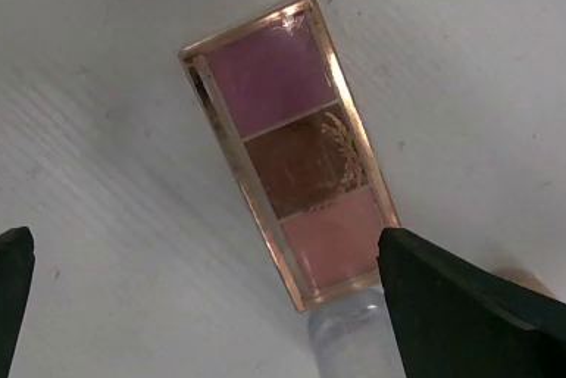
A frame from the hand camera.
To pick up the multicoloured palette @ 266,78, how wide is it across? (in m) 0.046m
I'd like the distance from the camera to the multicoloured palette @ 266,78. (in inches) 7.5in
